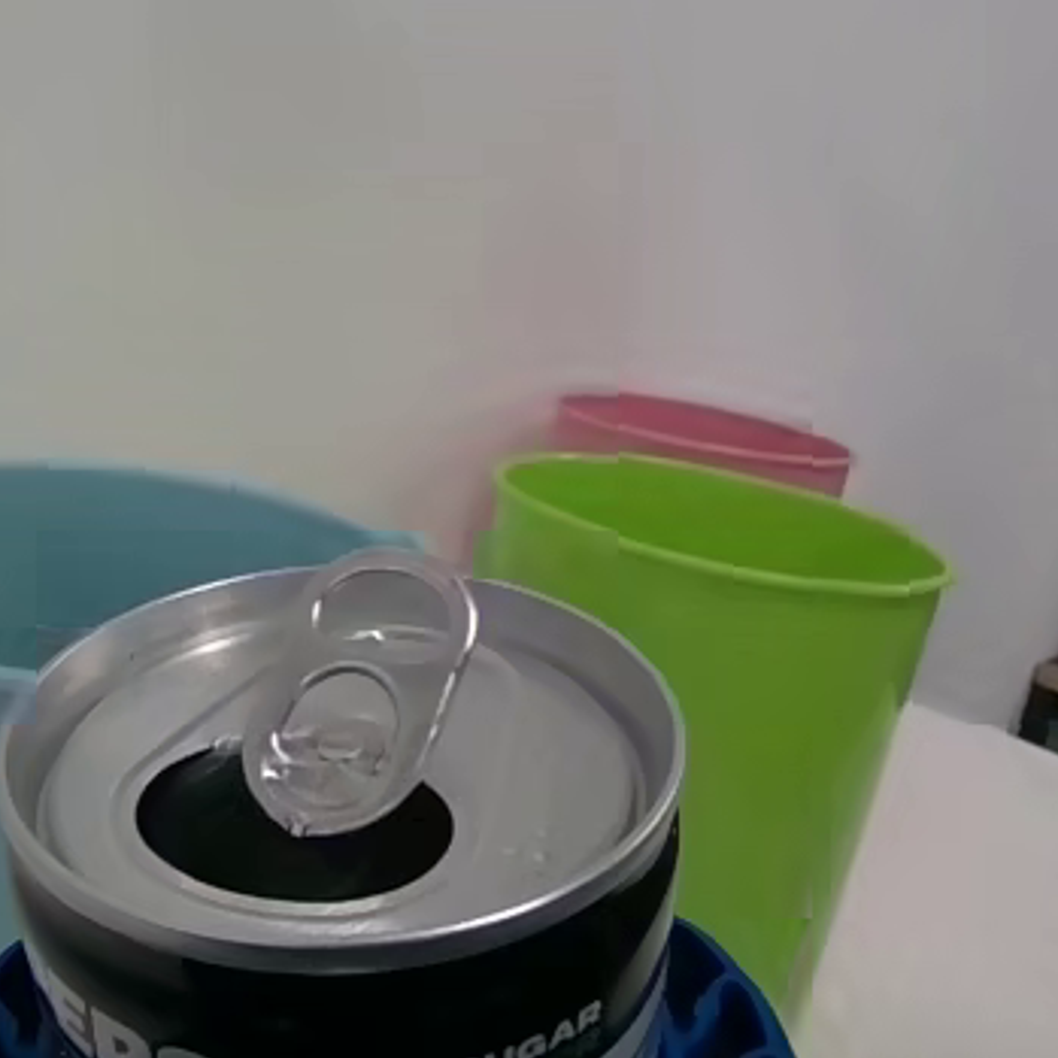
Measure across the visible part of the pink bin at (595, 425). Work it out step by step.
Real size ≈ 15.0 cm
Edge pixels: (559, 414), (849, 463)
Size in pixels = √((849 − 559)² + (463 − 414)²) = 294 px
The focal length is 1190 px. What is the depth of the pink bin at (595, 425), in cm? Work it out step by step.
Depth = focal length × real size ÷ size in pixels = 1190 × 15.0 ÷ 294 = 60.7 cm
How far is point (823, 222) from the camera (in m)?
0.82
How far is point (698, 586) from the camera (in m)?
0.37
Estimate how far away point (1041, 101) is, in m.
0.97
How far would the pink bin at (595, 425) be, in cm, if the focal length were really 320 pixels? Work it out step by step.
Depth = focal length × real size ÷ size in pixels = 320 × 15.0 ÷ 294 = 16.3 cm
